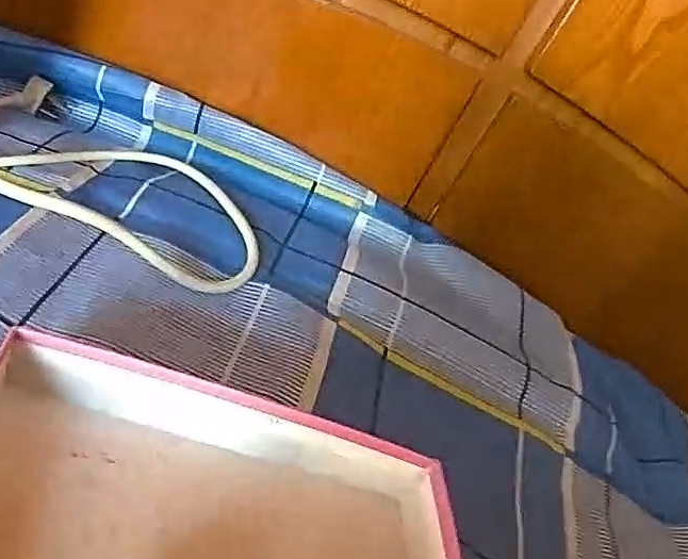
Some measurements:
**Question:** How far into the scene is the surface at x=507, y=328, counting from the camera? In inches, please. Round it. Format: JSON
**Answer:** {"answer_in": 18}

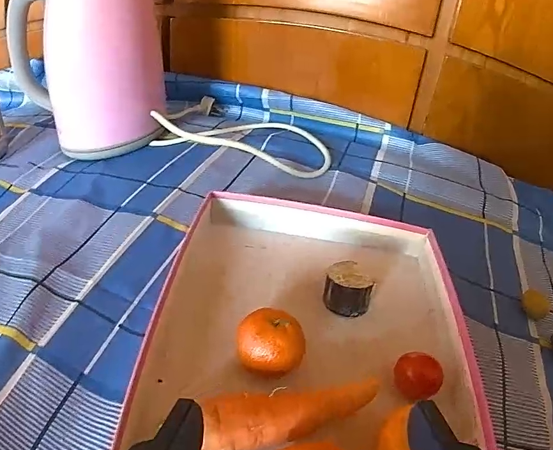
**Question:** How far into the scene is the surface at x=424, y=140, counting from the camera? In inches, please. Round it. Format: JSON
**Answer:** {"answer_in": 20}

